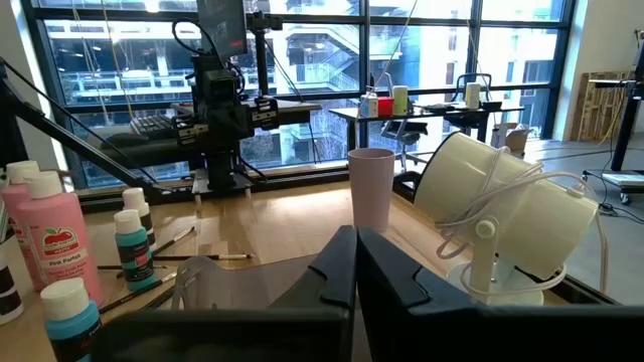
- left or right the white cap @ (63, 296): Left
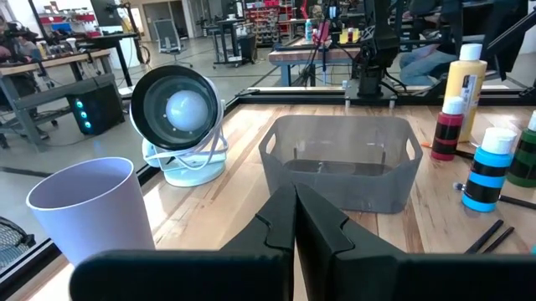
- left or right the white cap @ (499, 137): Right
